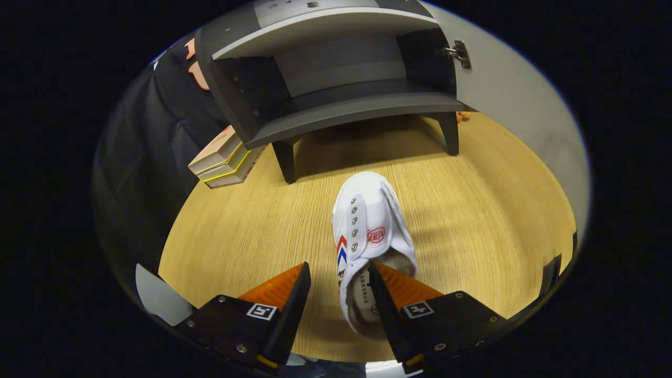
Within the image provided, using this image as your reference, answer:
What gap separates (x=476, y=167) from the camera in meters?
0.23

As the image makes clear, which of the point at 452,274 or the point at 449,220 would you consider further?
the point at 449,220

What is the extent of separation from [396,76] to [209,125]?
923 mm

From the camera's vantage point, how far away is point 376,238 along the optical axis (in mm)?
137

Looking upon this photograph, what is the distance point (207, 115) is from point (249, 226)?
0.85 meters

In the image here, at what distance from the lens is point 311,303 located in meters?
0.16

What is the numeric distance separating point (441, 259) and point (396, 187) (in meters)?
0.13

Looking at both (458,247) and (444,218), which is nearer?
(458,247)

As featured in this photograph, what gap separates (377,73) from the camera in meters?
0.33

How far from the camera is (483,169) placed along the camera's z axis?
8.62 inches

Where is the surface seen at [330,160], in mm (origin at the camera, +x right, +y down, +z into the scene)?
(-19, -78, 328)

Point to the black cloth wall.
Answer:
(142, 173)

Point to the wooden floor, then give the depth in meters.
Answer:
(472, 210), 0.183 meters

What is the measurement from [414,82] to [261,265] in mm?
505

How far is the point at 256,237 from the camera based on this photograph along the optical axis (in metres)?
0.25

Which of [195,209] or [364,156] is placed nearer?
[364,156]

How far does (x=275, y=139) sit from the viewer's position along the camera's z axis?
225mm

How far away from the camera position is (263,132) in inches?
9.28

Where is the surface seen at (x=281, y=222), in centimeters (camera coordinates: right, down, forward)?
(-9.3, 4.8, 25.7)
